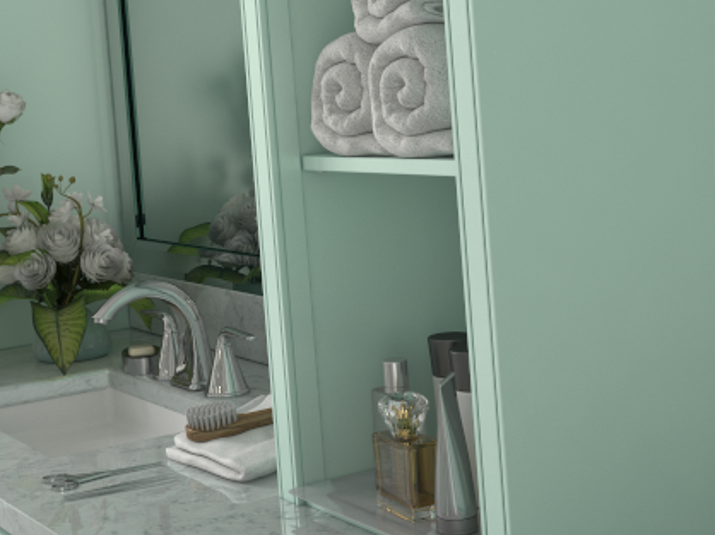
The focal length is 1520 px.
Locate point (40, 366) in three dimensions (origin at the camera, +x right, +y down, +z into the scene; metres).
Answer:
(-0.65, 0.20, 3.09)

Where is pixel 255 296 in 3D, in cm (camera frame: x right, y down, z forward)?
(-20, 6, 294)

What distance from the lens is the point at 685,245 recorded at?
5.65ft

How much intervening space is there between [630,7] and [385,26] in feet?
0.95

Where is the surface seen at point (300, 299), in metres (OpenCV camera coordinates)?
(-0.07, 0.04, 1.98)

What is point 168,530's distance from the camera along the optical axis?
1934 mm

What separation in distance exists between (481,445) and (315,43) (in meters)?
0.61

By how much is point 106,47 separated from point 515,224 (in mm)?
1996

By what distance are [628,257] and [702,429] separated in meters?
0.23

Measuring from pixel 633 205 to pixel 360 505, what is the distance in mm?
528

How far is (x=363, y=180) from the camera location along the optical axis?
6.63ft

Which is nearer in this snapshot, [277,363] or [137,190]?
[277,363]

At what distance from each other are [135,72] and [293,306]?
4.84 ft

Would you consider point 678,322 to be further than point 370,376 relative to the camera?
No

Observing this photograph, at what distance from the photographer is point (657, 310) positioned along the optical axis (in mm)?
1706

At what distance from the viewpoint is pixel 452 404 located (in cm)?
177

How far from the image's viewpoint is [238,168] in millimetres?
2955

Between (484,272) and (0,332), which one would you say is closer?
(484,272)

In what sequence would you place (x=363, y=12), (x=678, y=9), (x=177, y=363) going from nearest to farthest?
(x=678, y=9)
(x=363, y=12)
(x=177, y=363)

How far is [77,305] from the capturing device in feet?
9.87

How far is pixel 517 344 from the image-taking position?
5.26 feet

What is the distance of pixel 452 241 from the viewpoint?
210 centimetres

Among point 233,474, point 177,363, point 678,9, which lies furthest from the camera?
point 177,363
